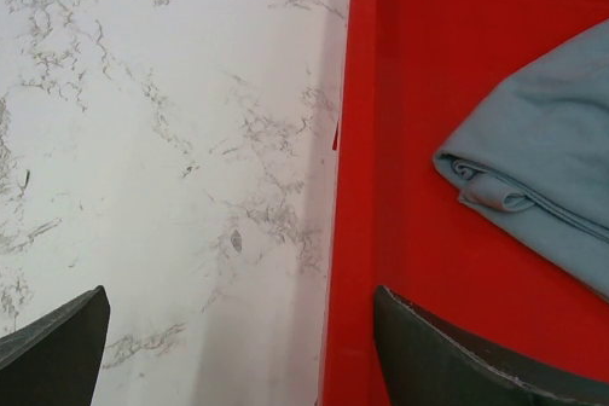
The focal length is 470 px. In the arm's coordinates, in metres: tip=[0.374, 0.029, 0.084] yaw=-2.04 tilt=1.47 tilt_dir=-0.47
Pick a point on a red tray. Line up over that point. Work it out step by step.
Red tray: at (448, 18)
Where the gripper would land: (234, 380)
Offset right in the image ≈ 0.161 m
Offset up in the image ≈ 0.271 m
Image right, in the arm's axes = (cos(yaw), sin(yaw)) = (cos(-2.04), sin(-2.04)) = (-0.452, -0.892)
Image up, in the arm's axes = (-sin(yaw), cos(yaw)) = (0.892, -0.452)
Move = offset right · image right + offset up · image up = 0.161 · (-0.452, -0.892) + 0.271 · (0.892, -0.452) = (0.169, -0.266) m
Target = tip + move = (0.374, 0.029) + (0.169, -0.266) = (0.543, -0.237) m
Length of the move = √(0.169² + (-0.266)²) = 0.315 m
Lined up before the move (within 0.02 m)? 0.315 ≥ 0.02, so no
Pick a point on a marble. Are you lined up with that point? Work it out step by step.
Marble: at (90, 116)
Where the gripper would land: (234, 380)
Offset right in the image ≈ -0.091 m
Offset up in the image ≈ 0.165 m
Image right, in the arm's axes = (cos(yaw), sin(yaw)) = (cos(-2.04), sin(-2.04)) = (-0.452, -0.892)
Image up, in the arm's axes = (-sin(yaw), cos(yaw)) = (0.892, -0.452)
Move = offset right · image right + offset up · image up = -0.091 · (-0.452, -0.892) + 0.165 · (0.892, -0.452) = (0.188, 0.007) m
Target = tip + move = (0.374, 0.029) + (0.188, 0.007) = (0.562, 0.036) m
Length of the move = √(0.188² + 0.007²) = 0.188 m
Lined up (within 0.02 m)? 0.188 ≥ 0.02, so no
